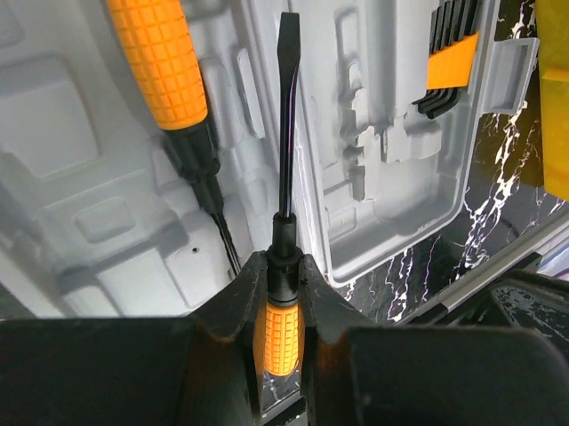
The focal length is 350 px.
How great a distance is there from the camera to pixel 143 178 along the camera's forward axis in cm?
13.9

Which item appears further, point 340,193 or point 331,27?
point 340,193

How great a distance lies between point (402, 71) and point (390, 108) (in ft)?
0.06

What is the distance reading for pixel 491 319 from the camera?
40.5 cm

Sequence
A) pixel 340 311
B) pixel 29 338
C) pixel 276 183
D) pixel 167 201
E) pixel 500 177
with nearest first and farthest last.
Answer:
pixel 29 338, pixel 340 311, pixel 167 201, pixel 276 183, pixel 500 177

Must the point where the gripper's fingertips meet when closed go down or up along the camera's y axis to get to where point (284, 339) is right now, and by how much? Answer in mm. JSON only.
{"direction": "down", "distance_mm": 37}

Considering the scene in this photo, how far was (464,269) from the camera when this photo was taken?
36.7 centimetres

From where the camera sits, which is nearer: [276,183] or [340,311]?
[340,311]

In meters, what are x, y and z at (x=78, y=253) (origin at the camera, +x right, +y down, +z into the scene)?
(-0.085, 0.015, 0.141)

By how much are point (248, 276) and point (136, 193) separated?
64 millimetres

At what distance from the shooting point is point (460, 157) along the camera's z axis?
0.754ft

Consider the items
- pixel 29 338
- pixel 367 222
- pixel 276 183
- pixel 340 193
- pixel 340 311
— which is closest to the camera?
pixel 29 338

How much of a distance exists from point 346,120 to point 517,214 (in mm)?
299

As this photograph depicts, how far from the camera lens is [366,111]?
17.6cm

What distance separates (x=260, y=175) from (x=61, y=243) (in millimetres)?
87

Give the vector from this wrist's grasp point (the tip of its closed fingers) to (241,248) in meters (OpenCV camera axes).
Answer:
(-0.020, -0.003, 0.022)

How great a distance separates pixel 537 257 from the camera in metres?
0.45

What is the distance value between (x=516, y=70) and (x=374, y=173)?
95 millimetres

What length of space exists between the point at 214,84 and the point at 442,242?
26.2 cm

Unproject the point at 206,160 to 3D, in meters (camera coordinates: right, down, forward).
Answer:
(-0.031, -0.022, 0.138)

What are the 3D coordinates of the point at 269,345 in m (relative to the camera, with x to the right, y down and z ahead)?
(-0.007, 0.060, 0.161)

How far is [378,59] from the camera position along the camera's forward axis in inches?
6.51

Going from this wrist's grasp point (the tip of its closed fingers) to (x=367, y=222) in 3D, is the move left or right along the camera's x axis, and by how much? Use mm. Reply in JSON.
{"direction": "right", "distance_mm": 57}

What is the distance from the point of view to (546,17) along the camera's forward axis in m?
0.22

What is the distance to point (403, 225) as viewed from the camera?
9.47 inches

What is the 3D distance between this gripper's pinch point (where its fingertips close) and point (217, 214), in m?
0.04

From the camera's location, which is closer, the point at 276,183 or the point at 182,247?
the point at 182,247
